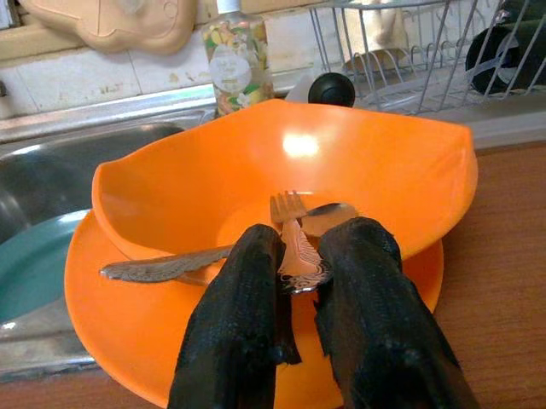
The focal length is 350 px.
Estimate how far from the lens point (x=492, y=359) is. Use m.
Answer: About 0.146 metres.
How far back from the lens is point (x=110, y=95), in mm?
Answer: The camera is 584 millimetres from point (x=110, y=95).
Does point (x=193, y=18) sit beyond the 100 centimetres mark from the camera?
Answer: No.
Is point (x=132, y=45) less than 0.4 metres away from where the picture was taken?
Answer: No.
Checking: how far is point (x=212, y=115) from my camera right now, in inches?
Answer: Depth: 19.2 inches.
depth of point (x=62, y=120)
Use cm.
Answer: 57.8 centimetres.
